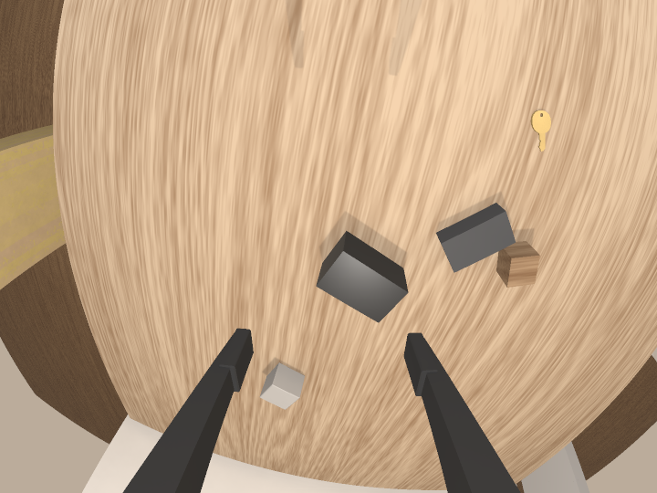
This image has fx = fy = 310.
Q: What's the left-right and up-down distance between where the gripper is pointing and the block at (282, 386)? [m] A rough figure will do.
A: Left: 0.07 metres, down: 0.23 metres
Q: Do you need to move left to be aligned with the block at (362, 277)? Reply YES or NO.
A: NO
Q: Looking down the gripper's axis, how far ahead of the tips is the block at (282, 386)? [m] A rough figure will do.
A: 0.21 metres
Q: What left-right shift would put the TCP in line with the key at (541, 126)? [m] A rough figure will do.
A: Right: 0.21 metres
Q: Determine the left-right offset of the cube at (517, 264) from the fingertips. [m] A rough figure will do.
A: Right: 0.19 metres
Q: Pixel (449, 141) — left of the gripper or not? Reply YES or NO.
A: NO
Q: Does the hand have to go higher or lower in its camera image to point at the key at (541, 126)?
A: Up
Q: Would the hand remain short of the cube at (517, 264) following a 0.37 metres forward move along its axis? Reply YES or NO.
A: NO
